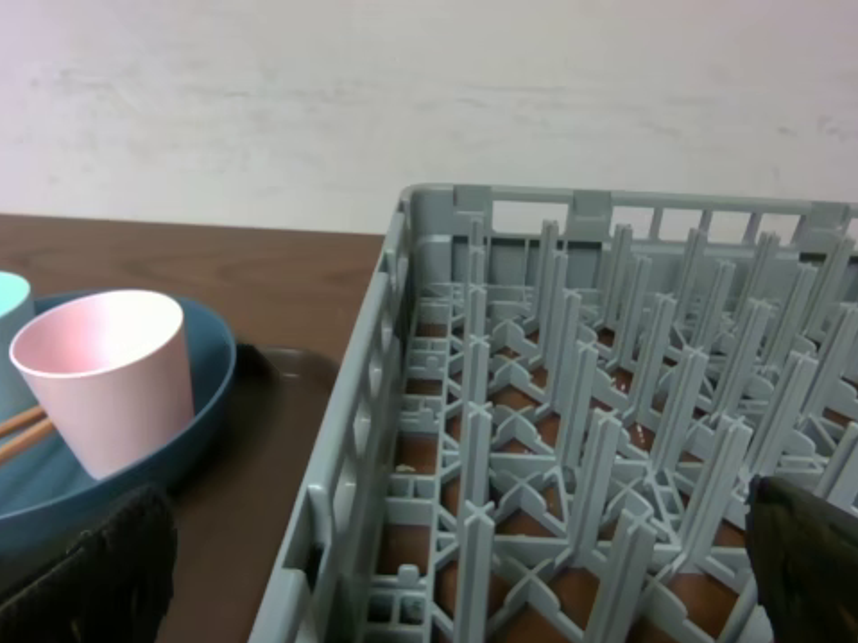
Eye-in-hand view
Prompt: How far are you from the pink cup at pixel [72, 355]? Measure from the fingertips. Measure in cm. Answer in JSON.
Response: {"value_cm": 28.2}

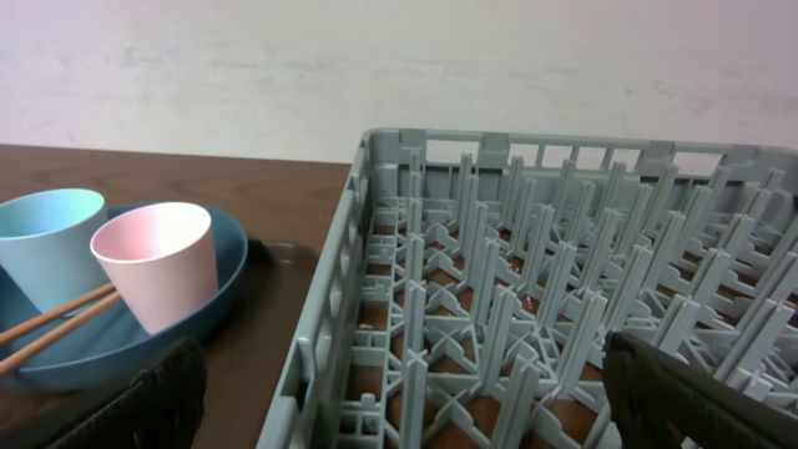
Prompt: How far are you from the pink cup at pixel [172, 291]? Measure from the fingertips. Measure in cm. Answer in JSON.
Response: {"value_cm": 23.4}

